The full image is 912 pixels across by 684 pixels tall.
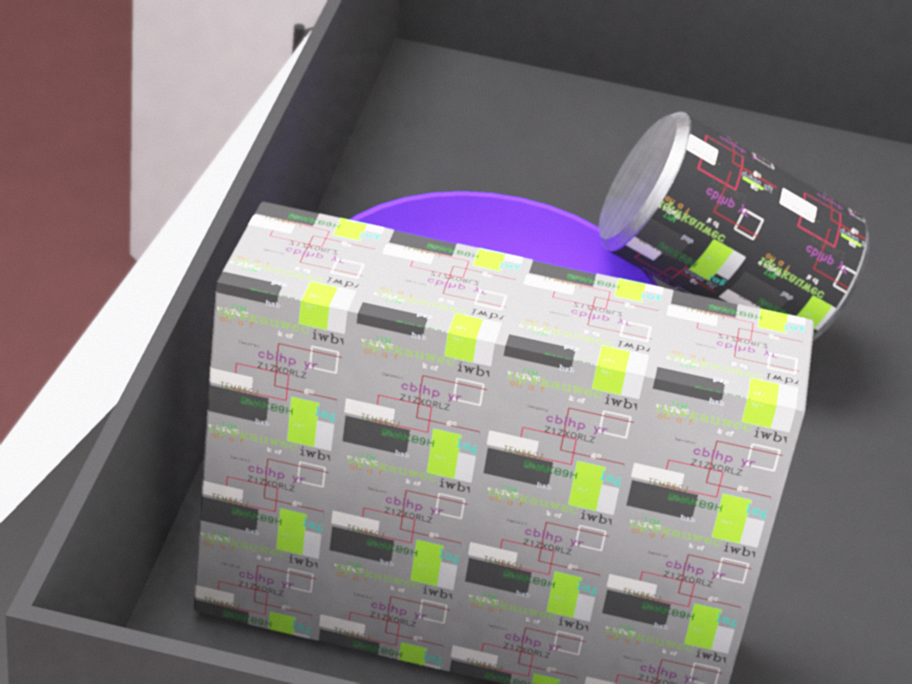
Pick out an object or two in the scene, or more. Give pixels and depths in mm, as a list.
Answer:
- can (732, 225): 952 mm

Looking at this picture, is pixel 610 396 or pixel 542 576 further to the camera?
pixel 542 576

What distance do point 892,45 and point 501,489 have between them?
0.488m

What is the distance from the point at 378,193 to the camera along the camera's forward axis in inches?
43.50

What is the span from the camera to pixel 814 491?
96.3 centimetres

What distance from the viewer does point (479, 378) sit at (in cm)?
76.4

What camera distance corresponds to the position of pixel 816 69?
3.875ft

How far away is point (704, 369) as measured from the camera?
758 mm

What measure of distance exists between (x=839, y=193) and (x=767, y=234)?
210 millimetres

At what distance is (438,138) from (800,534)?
0.334 meters

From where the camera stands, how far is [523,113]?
3.868 feet

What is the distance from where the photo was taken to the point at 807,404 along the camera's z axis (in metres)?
1.010

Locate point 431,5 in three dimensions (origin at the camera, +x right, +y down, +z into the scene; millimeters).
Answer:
(-14, -195, 1208)

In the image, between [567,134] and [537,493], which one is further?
[567,134]

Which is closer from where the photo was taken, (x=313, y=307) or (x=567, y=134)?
(x=313, y=307)

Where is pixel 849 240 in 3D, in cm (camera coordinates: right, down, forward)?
(18.4, -4.8, 97.1)

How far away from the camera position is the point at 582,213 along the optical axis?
1.111m

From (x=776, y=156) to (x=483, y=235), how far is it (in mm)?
224
